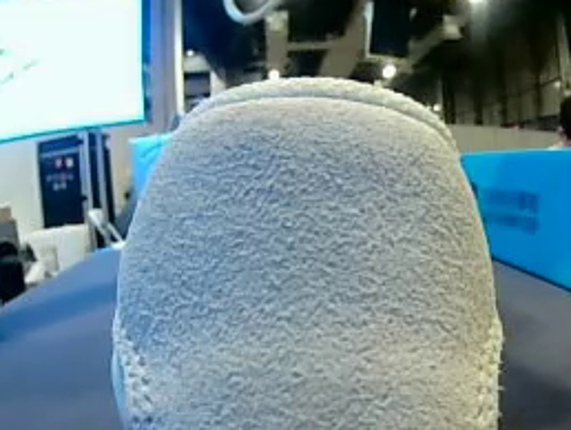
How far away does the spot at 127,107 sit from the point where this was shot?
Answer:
Estimated at 183.2 cm.
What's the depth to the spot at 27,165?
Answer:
The camera is 439.9 cm from the spot at 27,165.
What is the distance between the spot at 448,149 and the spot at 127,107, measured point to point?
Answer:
About 192.4 cm, straight-line.
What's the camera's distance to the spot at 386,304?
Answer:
Approximately 7.3 cm.
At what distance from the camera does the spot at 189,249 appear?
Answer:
7.8 cm from the camera.
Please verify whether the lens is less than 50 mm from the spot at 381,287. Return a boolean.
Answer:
false
